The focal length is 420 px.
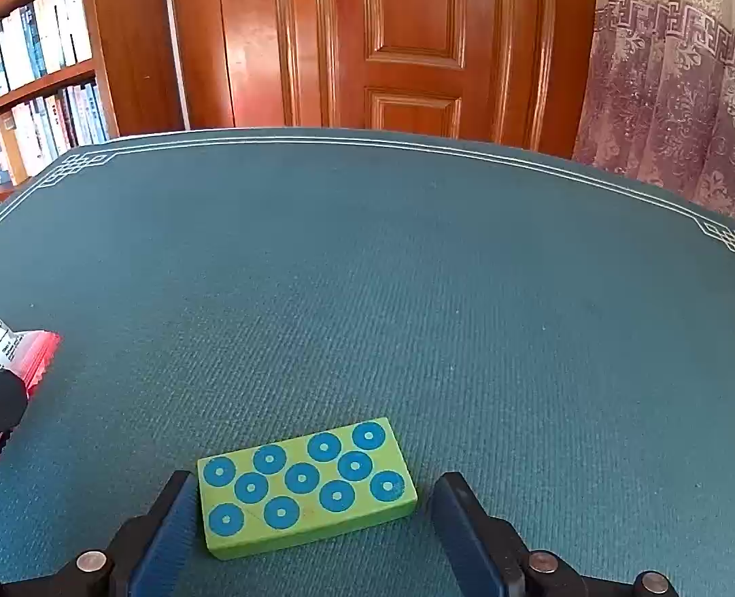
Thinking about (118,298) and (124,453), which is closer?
(124,453)

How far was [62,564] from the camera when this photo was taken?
87 mm

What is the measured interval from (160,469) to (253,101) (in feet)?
2.836

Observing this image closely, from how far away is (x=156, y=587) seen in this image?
6.3 centimetres

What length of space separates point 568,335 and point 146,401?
180 mm

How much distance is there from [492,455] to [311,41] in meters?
0.831

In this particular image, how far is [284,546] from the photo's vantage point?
0.099 metres

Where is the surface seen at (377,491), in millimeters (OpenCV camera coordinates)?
(3, 52, 105)

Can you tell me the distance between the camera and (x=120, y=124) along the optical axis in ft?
2.126

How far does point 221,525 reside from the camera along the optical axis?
9.5cm

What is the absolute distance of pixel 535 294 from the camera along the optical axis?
0.193 m

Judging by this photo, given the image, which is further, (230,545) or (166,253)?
(166,253)

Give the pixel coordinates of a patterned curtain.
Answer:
(723, 77)

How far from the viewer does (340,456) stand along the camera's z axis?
0.367 feet

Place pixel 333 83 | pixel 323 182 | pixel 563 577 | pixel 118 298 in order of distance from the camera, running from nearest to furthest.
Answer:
pixel 563 577 < pixel 118 298 < pixel 323 182 < pixel 333 83

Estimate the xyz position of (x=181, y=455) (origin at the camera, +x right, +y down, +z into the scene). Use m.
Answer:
(-0.063, 0.052, 0.124)

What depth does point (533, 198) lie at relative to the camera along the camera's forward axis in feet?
0.888

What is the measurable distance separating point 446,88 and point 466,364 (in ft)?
2.458

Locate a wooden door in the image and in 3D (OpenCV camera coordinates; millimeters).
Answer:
[404,15], at (87, -547, 670)
